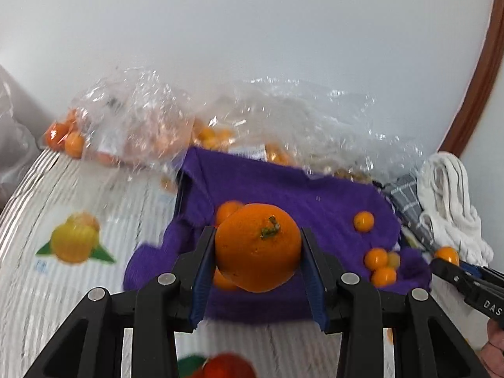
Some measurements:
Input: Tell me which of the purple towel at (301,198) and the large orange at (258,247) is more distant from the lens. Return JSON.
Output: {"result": "purple towel"}
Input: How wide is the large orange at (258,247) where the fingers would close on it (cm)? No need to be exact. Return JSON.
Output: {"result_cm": 4}
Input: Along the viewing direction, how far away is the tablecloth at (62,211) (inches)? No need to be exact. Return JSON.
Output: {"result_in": 8}
